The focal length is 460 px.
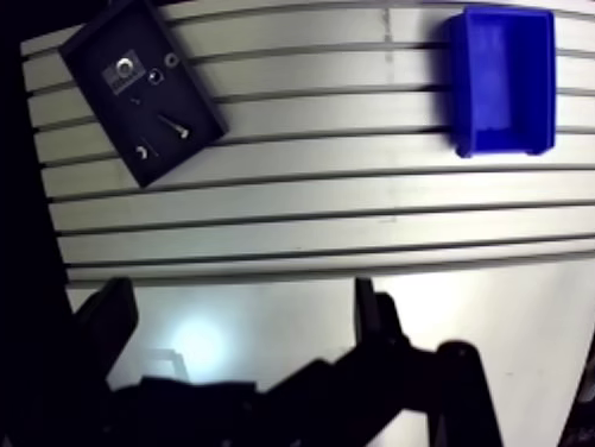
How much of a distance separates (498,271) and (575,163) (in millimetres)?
180

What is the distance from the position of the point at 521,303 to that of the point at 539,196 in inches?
6.06

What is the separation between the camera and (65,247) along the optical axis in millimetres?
592

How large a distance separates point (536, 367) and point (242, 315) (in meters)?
0.454

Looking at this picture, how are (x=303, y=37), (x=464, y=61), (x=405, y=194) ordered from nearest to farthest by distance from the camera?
(x=464, y=61) → (x=303, y=37) → (x=405, y=194)

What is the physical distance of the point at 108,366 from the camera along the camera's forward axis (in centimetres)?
14.4

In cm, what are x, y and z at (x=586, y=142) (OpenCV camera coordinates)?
(37.3, -10.9, 49.9)

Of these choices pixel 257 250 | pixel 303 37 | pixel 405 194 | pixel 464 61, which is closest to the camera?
pixel 464 61

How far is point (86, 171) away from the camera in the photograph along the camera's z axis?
55.3 cm

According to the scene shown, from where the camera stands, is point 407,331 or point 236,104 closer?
point 236,104

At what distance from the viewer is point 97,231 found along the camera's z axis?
1.923ft

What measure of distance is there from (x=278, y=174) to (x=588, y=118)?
0.405 metres

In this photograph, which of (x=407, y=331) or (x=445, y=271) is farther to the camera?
(x=407, y=331)

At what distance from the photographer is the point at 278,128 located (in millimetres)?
521

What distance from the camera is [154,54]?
1.611 ft

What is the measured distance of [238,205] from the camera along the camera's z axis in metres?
0.557

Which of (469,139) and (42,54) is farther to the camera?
(42,54)

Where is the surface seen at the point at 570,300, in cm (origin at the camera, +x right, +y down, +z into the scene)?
(39.6, 11.0, 56.9)

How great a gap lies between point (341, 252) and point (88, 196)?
34.7 centimetres

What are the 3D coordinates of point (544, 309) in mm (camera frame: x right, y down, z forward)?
(353, 123, 575)

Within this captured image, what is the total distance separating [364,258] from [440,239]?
10.0 cm

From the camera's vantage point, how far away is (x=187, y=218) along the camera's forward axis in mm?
567

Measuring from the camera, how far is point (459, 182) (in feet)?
1.742
